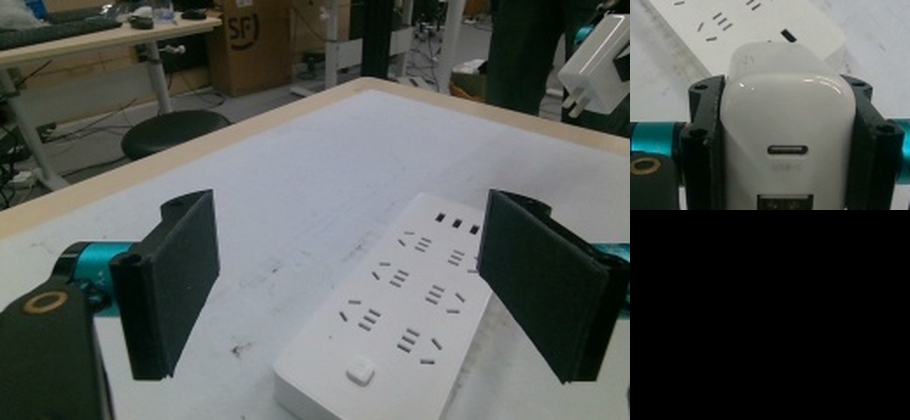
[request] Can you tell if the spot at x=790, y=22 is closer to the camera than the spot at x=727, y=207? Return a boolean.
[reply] false
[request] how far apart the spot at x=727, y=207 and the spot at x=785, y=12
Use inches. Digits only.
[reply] 7.5
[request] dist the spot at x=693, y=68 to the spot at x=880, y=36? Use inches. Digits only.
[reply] 5.6
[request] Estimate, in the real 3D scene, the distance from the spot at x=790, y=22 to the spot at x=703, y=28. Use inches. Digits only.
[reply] 2.4
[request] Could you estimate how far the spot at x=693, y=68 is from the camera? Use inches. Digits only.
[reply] 11.1
